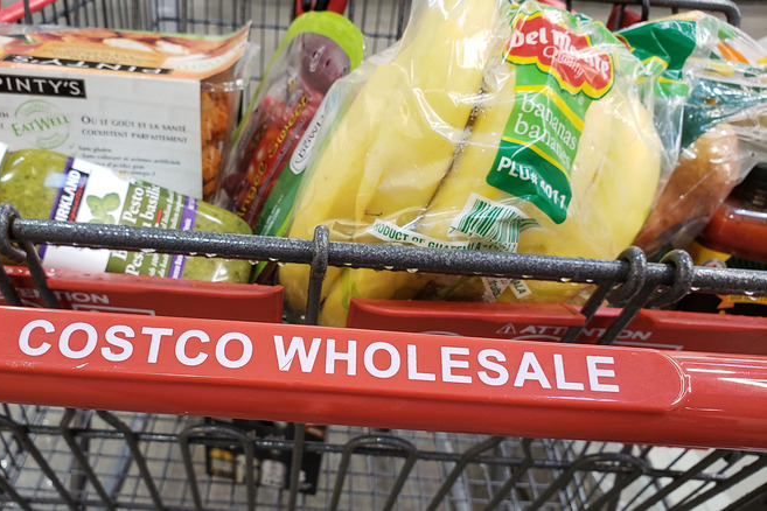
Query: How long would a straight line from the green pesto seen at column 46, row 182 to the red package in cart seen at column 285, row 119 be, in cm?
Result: 15.8
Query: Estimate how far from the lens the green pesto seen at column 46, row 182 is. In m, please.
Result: 0.382
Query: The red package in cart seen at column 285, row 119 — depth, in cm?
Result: 46.2
